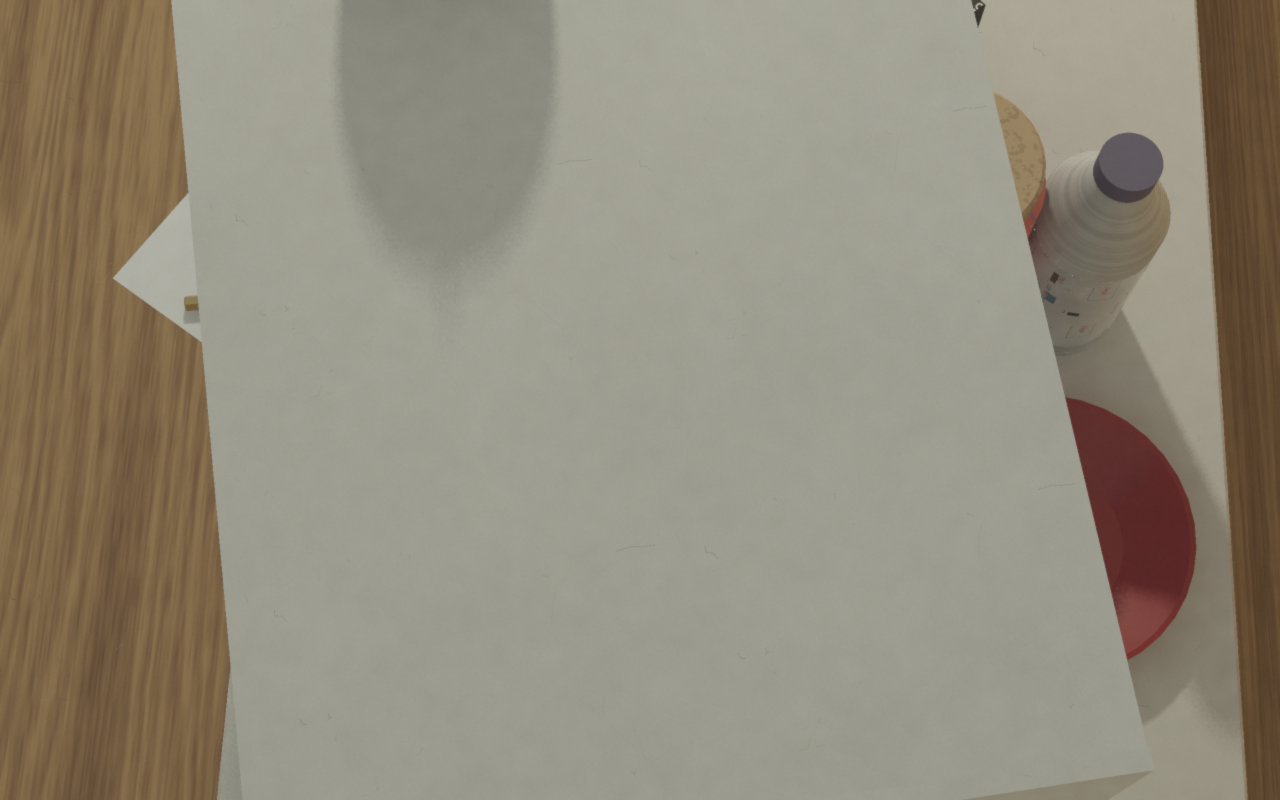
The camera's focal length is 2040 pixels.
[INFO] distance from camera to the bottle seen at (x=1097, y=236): 974 millimetres.
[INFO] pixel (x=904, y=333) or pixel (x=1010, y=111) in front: Pixel (x=904, y=333).
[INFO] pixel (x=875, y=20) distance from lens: 681 millimetres.
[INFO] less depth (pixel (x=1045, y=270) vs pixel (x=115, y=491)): Pixel (x=1045, y=270).
